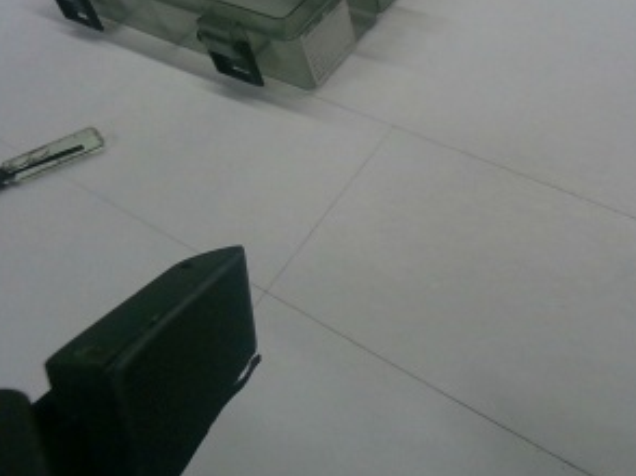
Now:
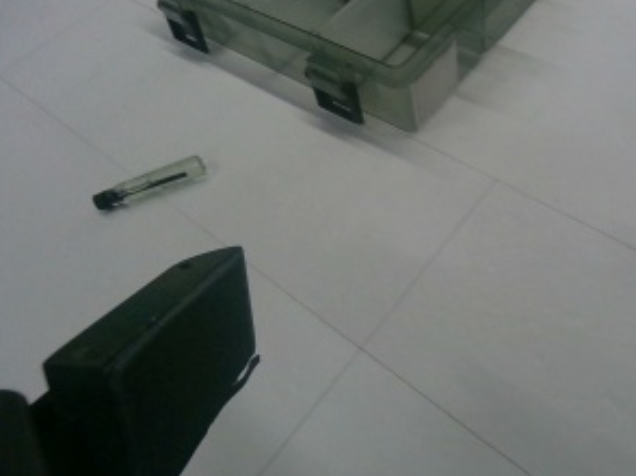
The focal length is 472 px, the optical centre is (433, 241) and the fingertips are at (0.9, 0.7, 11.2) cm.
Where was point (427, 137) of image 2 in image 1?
[327, 93]
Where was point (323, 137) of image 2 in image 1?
[225, 102]
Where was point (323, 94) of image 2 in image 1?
[220, 57]
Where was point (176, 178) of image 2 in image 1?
[71, 152]
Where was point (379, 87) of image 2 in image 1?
[275, 47]
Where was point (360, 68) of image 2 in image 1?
[250, 24]
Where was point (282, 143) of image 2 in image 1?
[183, 111]
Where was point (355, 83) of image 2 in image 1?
[248, 41]
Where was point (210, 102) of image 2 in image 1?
[108, 78]
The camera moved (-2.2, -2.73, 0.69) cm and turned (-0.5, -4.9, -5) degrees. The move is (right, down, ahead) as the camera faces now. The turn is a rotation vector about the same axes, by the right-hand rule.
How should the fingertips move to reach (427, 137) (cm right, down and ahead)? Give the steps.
In image 1: (327, 93)
Lens distortion: small
Corrected for the turn = (327, 93) rotated by (0.5, 4.9, 5) degrees = (382, 84)
Disparity in y = 84 − 137 = -53 px
Pixels from centre = 84 − 241 = -157 px
Depth = (focal length × move down − pixels from centre × move ahead) ÷ disparity = (472 × (-2.73) − (-157) × 0.69) ÷ (-53) = (-1288.56 − (-108.33)) ÷ (-53) = -1180.23 ÷ (-53) = 22.3 cm
Right of the camera = (x − centre x) × depth ÷ focal length = (427 − 433) × 22.3 ÷ 472 = -0.3 cm
Down from the camera = (y − centre y) × depth ÷ focal length = (137 − 241) × 22.3 ÷ 472 = -4.9 cm
Offset = (right, down, depth) − fingertips = (-0.3, -4.9, 22.3) − (0.9, 0.7, 11.2) = (-1.2, -5.6, 11.1) cm
Between the fingers? no
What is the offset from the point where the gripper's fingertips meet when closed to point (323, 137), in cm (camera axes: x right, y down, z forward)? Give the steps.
In image 1: (225, 102)
Lens distortion: small
Corrected for the turn = (225, 102) rotated by (0.5, 4.9, 5) degrees = (284, 87)
Disparity in y = 87 − 137 = -50 px
Pixels from centre = 87 − 241 = -154 px
Depth = (focal length × move down − pixels from centre × move ahead) ÷ disparity = (472 × (-2.73) − (-154) × 0.69) ÷ (-50) = (-1288.56 − (-106.26)) ÷ (-50) = -1182.3 ÷ (-50) = 23.6 cm
Right of the camera = (x − centre x) × depth ÷ focal length = (323 − 433) × 23.6 ÷ 472 = -5.5 cm
Down from the camera = (y − centre y) × depth ÷ focal length = (137 − 241) × 23.6 ÷ 472 = -5.2 cm
Offset = (right, down, depth) − fingertips = (-5.5, -5.2, 23.6) − (0.9, 0.7, 11.2) = (-6.4, -5.9, 12.4) cm
Between the fingers? no
